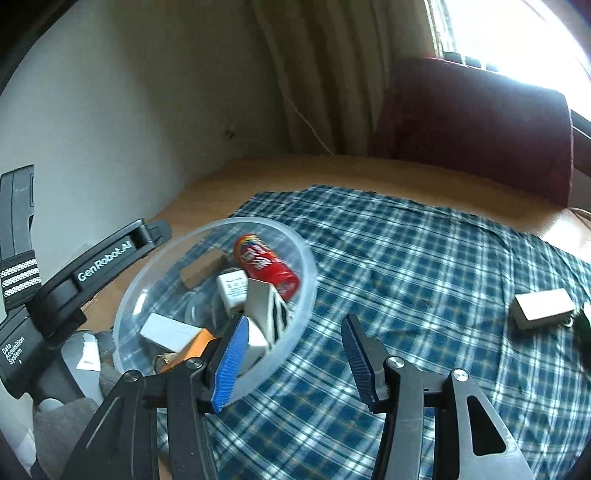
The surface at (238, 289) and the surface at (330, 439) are 14.1 cm apart.
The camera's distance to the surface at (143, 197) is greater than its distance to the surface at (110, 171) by 8.6 cm.
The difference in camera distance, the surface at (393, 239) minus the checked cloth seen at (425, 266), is 3.7 cm.
